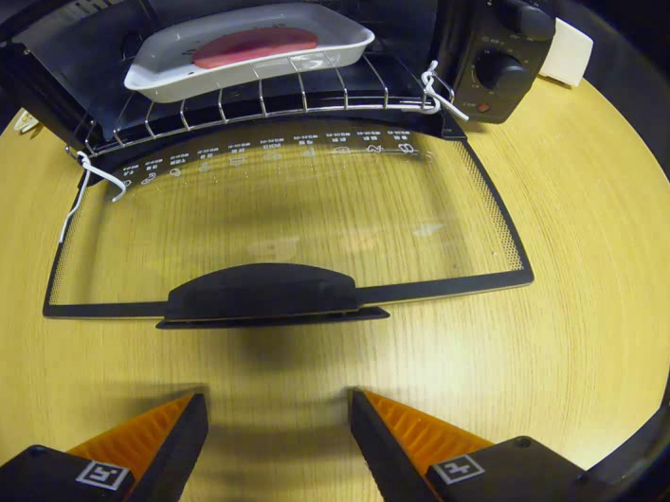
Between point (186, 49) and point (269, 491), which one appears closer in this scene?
point (269, 491)

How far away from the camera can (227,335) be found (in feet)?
0.548

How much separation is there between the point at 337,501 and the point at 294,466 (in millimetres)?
41

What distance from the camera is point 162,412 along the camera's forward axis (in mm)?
107

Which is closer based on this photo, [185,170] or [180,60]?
[180,60]

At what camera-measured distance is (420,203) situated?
206 mm

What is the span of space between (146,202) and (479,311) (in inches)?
9.76

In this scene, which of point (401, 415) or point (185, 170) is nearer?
point (401, 415)

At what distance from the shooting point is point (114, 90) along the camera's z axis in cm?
15.4

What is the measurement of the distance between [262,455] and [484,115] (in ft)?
1.032

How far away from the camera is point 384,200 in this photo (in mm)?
205

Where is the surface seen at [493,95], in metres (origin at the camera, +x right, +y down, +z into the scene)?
(0.125, -0.135, 0.182)

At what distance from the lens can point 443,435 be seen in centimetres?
9.4

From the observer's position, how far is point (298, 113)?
0.186 m

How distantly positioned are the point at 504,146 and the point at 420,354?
0.713 ft

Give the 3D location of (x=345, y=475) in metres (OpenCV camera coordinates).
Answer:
(0.014, 0.146, 0.133)

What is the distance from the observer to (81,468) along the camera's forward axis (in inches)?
1.69
